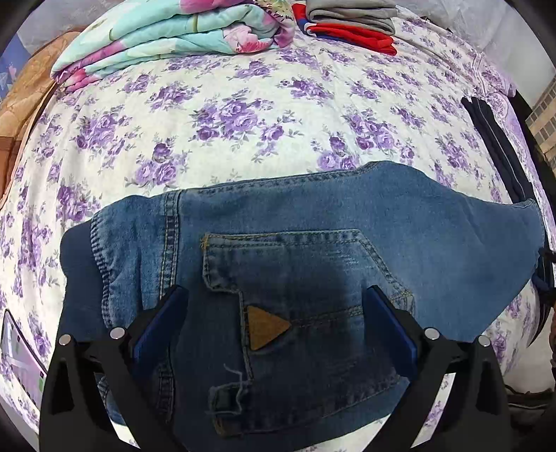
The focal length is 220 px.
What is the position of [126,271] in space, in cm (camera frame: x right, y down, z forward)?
(-8.5, 2.5, 9.8)

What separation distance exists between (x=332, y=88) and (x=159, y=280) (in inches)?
10.58

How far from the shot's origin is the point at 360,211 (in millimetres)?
139

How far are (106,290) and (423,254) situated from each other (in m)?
0.212

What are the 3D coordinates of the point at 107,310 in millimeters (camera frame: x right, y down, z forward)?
(-96, 47, 87)

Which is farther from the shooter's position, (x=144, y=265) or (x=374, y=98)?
(x=374, y=98)

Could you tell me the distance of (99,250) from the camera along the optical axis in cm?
9.4

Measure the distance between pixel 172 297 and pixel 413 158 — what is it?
25.3 centimetres

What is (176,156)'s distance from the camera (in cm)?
16.3

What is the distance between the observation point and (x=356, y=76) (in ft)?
0.823

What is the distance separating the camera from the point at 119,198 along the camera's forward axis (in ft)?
0.474

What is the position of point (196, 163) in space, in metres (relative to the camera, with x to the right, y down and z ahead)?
(-0.066, -0.051, 0.162)

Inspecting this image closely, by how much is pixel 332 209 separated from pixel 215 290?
87 mm

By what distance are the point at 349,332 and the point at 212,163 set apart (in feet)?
0.509

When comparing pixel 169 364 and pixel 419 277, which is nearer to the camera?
pixel 169 364

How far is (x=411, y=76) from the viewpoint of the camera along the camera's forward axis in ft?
0.987

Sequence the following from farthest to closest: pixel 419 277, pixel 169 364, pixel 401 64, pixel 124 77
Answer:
pixel 401 64 → pixel 124 77 → pixel 419 277 → pixel 169 364

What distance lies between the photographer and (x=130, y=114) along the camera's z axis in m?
0.176

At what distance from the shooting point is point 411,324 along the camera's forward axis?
0.070m

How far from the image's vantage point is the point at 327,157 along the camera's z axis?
0.177m

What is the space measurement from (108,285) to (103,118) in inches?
8.22

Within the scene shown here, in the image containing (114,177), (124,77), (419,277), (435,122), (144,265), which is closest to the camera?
(144,265)
